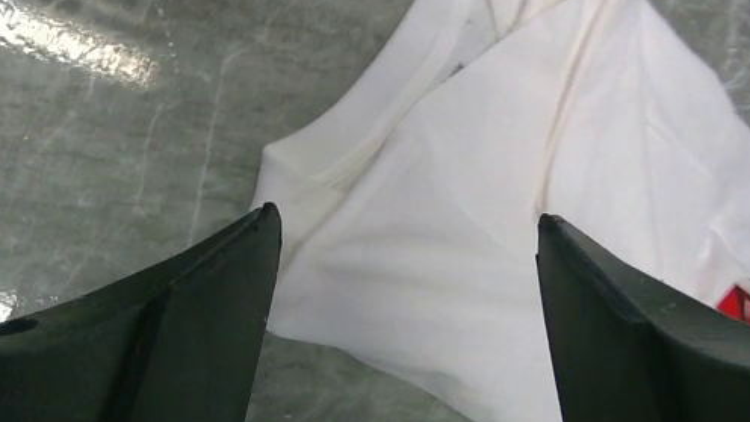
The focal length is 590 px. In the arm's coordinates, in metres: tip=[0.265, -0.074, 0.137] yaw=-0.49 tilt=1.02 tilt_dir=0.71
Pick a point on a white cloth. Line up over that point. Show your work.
White cloth: pixel (533, 89)
Where the gripper would land: (277, 204)
Error right in the image ≈ 0.135 m
Error up in the image ≈ 0.059 m
Image right, in the arm's axes = (cos(yaw), sin(yaw)) = (cos(-0.49), sin(-0.49)) = (0.882, -0.471)
Image up, in the arm's axes = (-sin(yaw), cos(yaw)) = (0.471, 0.882)
Move = error right × image right + error up × image up = 0.135 × (0.882, -0.471) + 0.059 × (0.471, 0.882) = (0.147, -0.012) m
Goal = tip + move = (0.265, -0.074) + (0.147, -0.012) = (0.412, -0.086) m
Length of the move = √(0.147² + (-0.012)²) = 0.147 m
Lined up before moving (within 0.02 m)? 0.147 ≥ 0.02, so no
